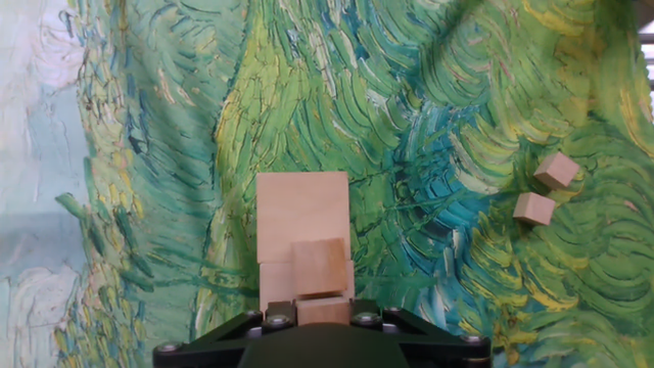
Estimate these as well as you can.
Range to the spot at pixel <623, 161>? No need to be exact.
roughly 380 millimetres
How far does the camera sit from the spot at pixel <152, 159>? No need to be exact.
roughly 355 millimetres
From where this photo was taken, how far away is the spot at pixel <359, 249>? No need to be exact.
roughly 359 millimetres
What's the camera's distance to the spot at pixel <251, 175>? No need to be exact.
roughly 361 millimetres
